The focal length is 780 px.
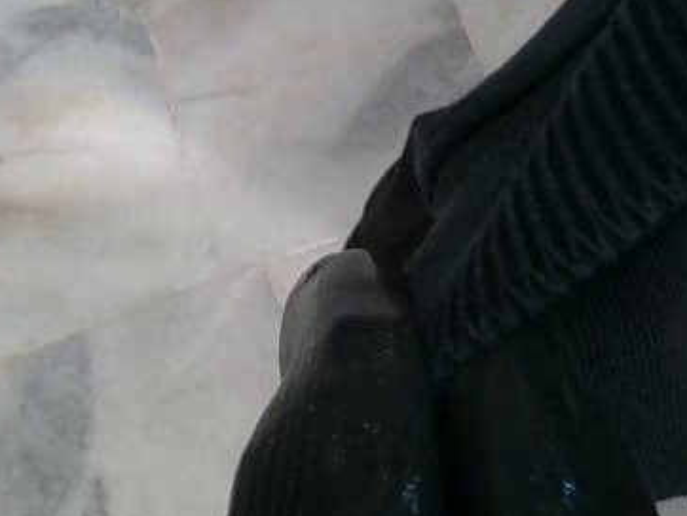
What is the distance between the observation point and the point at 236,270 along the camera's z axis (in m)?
0.699

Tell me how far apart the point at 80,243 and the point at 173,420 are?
0.598ft

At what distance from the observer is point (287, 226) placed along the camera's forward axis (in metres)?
0.709

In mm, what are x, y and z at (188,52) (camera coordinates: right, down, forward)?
(-153, -202, 745)

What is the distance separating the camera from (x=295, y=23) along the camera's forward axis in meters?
0.756

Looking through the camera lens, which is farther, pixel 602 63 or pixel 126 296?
pixel 126 296

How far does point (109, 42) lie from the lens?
2.445 feet

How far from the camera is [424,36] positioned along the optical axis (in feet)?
2.485

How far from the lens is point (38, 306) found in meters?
0.685

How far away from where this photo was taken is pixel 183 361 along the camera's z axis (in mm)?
679

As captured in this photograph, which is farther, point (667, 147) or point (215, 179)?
point (215, 179)

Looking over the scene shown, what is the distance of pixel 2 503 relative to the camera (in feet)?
2.119

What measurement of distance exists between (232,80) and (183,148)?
3.30 inches

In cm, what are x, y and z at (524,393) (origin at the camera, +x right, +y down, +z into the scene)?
(1.4, 1.1, 6.1)

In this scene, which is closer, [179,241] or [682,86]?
[682,86]

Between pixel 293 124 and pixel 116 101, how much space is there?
0.171 metres

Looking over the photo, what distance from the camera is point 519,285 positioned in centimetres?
6.7

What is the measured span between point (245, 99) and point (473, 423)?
70.2 centimetres

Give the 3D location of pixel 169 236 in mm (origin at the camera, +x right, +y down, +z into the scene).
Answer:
(-160, -20, 703)

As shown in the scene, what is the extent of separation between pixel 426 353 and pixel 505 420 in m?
0.010
